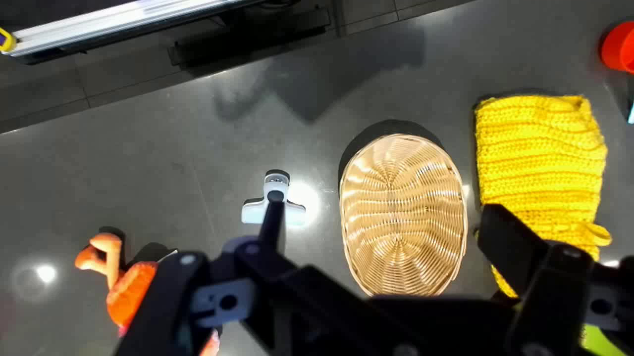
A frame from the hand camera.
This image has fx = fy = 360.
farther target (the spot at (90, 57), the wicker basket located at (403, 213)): The spot at (90, 57)
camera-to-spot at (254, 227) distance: 20.3 inches
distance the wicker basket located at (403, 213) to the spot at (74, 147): 18.0 inches
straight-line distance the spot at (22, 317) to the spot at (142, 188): 10.3 inches
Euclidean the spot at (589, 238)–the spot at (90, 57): 60.9 inches
